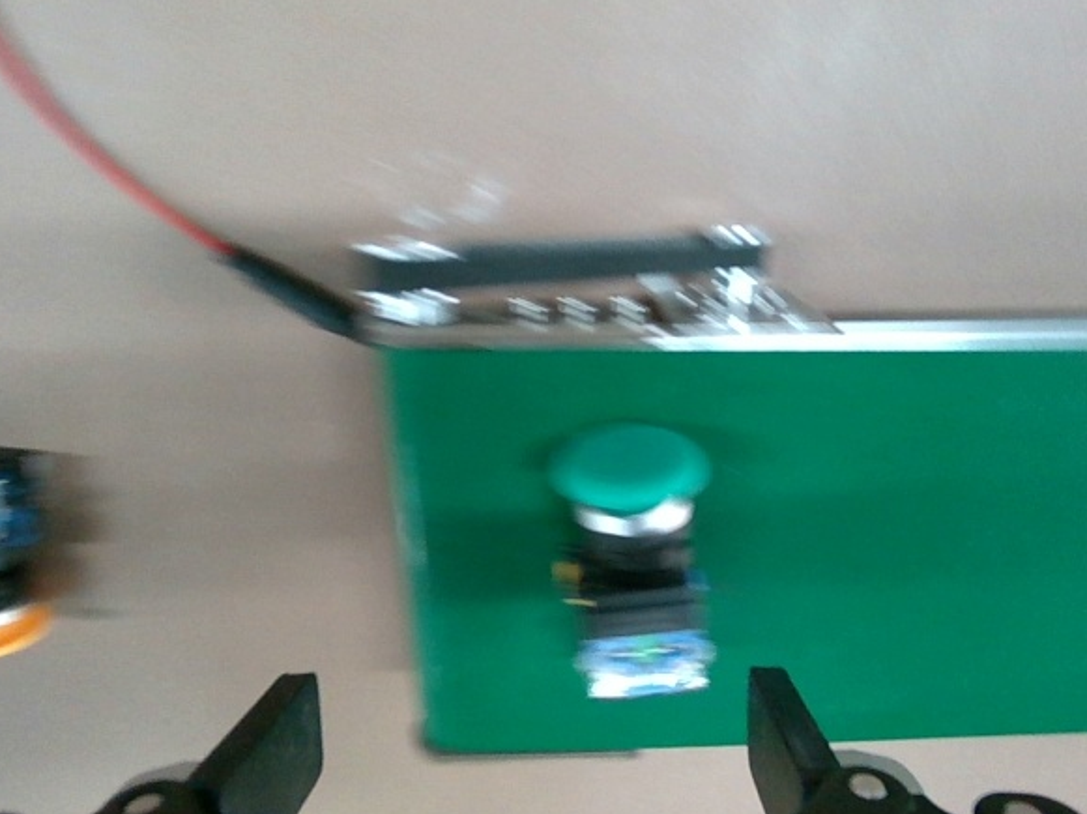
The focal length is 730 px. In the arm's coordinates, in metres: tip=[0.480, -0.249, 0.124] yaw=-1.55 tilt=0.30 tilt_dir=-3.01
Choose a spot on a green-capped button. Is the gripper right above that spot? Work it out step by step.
Green-capped button: at (629, 554)
Spot straight below the gripper: (542, 530)
Offset right in the image ≈ 0.027 m
Offset up in the image ≈ -0.005 m
Image right, in the arm's axes = (cos(yaw), sin(yaw)) = (cos(-1.55), sin(-1.55)) = (0.021, -1.000)
Image up, in the arm's axes = (-sin(yaw), cos(yaw)) = (1.000, 0.021)
Move = offset right × image right + offset up × image up = 0.027 × (0.021, -1.000) + (-0.005) × (1.000, 0.021) = (-0.004, -0.027) m
New position = tip + move = (0.480, -0.249) + (-0.004, -0.027) = (0.476, -0.276) m
Distance to move = √((-0.004)² + (-0.027)²) = 0.027 m
Lined up (within 0.02 m)? 0.027 ≥ 0.02, so no
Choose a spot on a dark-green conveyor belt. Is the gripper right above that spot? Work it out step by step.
Dark-green conveyor belt: at (953, 519)
Spot straight below the gripper: (542, 530)
Offset right in the image ≈ 0.130 m
Offset up in the image ≈ -0.001 m
Image right, in the arm's axes = (cos(yaw), sin(yaw)) = (cos(-1.55), sin(-1.55)) = (0.021, -1.000)
Image up, in the arm's axes = (-sin(yaw), cos(yaw)) = (1.000, 0.021)
Move = offset right × image right + offset up × image up = 0.130 × (0.021, -1.000) + (-0.001) × (1.000, 0.021) = (0.002, -0.130) m
New position = tip + move = (0.480, -0.249) + (0.002, -0.130) = (0.482, -0.379) m
Distance to move = √(0.002² + (-0.130)²) = 0.130 m
Lined up (within 0.02 m)? 0.130 ≥ 0.02, so no
